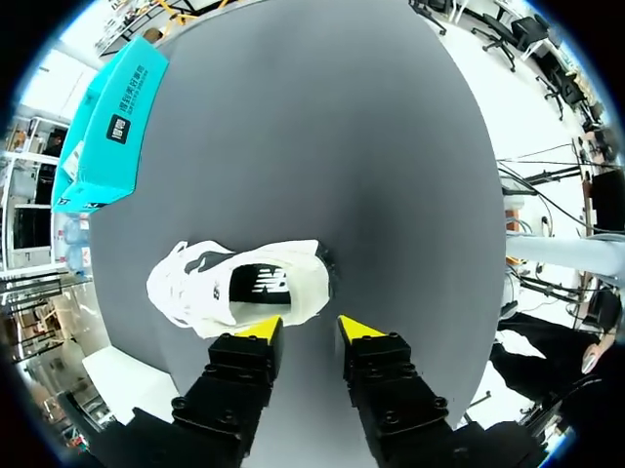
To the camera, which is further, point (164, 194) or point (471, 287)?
point (164, 194)

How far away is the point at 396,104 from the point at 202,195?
0.335m

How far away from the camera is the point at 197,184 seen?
28.6 centimetres

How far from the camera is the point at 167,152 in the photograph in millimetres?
294

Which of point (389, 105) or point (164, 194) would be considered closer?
point (389, 105)

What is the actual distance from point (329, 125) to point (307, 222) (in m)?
0.145

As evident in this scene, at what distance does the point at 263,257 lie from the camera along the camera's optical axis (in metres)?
0.194

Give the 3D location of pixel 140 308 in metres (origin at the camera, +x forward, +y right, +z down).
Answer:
(0.311, -0.366, 0.149)

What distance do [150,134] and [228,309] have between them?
41.4 cm

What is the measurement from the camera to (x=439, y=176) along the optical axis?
0.247m

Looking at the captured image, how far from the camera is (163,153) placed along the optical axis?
0.295 metres

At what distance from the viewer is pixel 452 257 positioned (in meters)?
0.247

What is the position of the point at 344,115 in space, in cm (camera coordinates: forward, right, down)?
(26.0, 4.9, -18.1)

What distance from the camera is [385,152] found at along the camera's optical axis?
255mm

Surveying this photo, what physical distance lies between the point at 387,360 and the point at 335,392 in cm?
28.7

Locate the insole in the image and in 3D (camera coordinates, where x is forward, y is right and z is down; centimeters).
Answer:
[256, 285], at (24.1, -6.6, 5.6)

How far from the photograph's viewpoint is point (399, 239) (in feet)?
0.842

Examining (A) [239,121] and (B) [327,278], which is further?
(A) [239,121]
